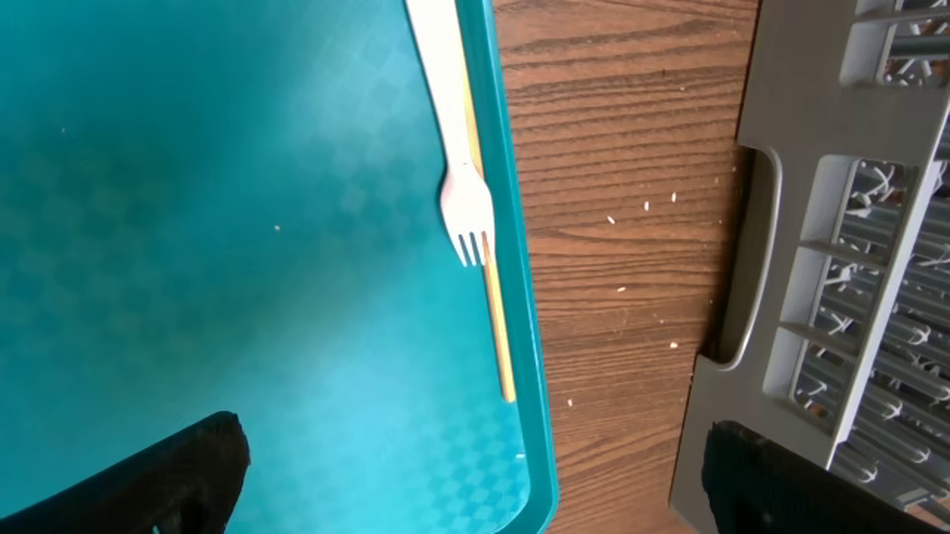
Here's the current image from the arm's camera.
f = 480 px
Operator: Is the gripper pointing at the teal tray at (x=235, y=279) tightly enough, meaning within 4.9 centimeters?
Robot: No
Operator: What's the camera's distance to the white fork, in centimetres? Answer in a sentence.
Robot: Judging by eye, the white fork is 24.2 centimeters from the camera.
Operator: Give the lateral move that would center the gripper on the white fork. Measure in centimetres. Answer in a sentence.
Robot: The lateral shift required before the jaws line up with the white fork is 0.5 centimeters to the left.
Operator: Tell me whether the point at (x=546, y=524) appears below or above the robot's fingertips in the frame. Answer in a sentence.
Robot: In the frame, the point at (x=546, y=524) is below the robot's fingertips.
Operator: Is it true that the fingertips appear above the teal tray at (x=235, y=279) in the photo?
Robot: No.
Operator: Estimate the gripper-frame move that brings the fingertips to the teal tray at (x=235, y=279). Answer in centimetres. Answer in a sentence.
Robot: It's 11.4 centimeters to the left, 3.3 centimeters down and 13.2 centimeters forward in the gripper's frame.
